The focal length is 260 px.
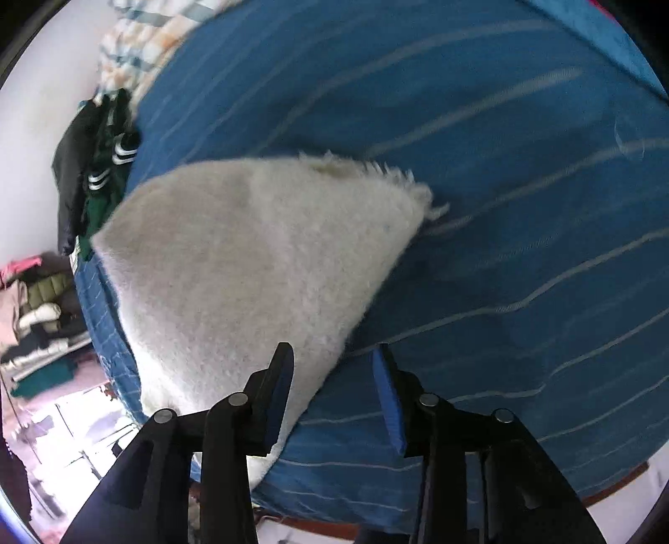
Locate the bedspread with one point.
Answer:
[501,209]

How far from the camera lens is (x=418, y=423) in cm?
7.1

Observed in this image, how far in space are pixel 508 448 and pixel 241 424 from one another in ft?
0.270

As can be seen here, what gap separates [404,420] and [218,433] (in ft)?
0.185

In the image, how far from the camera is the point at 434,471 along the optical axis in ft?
0.161

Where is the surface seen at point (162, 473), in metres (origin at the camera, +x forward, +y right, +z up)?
(0.044, -0.047, -0.051)

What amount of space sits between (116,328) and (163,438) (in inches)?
26.71

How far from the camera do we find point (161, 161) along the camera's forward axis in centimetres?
30.6

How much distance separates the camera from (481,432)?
6.2 centimetres

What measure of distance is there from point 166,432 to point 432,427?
83mm

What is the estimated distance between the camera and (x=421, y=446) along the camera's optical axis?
0.210 ft

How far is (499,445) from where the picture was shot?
5.5 centimetres

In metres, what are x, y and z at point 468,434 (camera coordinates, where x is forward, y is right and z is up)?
(0.062, 0.041, -0.046)

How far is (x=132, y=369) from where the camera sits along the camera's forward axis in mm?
501

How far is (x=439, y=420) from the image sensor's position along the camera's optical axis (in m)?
0.068
